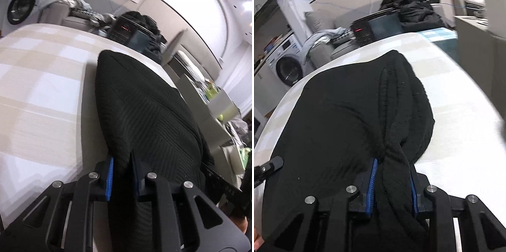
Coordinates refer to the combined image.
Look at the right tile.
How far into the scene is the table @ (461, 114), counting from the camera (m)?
around 0.151 meters
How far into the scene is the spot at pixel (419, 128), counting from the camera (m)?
around 0.152 meters
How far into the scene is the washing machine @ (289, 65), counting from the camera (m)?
around 1.446 meters
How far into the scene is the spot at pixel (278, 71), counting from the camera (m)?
around 1.441 meters
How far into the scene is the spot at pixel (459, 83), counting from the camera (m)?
around 0.184 meters
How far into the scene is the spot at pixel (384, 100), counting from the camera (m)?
around 0.193 meters
